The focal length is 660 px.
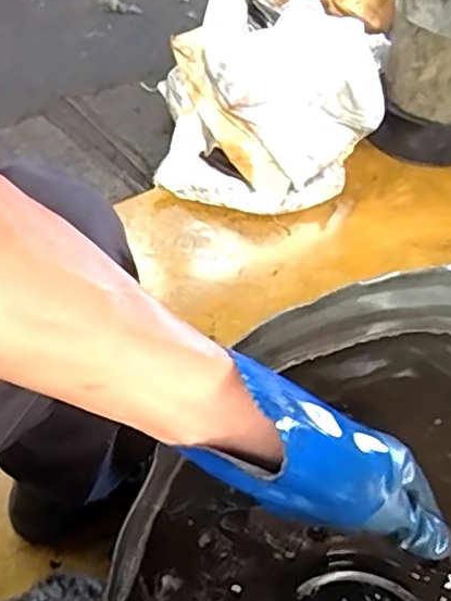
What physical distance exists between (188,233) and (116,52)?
77.7 centimetres

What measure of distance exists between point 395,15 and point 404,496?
132.2 centimetres

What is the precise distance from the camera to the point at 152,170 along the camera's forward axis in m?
1.398

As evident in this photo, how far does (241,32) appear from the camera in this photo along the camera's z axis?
1.388 meters

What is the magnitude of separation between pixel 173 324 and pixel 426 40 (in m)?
1.115

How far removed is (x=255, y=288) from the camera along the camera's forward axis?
1.151m

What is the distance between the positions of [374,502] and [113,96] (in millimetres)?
1356

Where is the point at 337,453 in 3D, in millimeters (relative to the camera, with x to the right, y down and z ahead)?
(65, 89, 396)

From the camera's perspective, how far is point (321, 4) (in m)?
1.398

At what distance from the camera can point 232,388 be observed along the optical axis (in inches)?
15.42

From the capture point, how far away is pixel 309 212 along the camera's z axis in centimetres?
133.2

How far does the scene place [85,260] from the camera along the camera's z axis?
37.6cm

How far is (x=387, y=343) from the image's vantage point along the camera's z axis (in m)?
0.623

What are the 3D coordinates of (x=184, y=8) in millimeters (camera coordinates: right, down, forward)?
(-127, -892, 1985)

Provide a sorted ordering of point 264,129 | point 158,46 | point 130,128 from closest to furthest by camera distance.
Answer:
point 264,129 < point 130,128 < point 158,46

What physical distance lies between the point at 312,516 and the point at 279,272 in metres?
0.802

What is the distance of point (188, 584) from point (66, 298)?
0.230 metres

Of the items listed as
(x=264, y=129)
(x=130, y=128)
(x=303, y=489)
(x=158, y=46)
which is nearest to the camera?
(x=303, y=489)

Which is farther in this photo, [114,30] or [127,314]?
[114,30]

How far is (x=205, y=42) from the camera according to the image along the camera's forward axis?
136.3 cm

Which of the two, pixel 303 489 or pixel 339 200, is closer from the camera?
pixel 303 489

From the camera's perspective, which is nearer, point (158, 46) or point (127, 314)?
point (127, 314)

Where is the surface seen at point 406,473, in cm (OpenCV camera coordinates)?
(11.8, 11.3, 44.5)
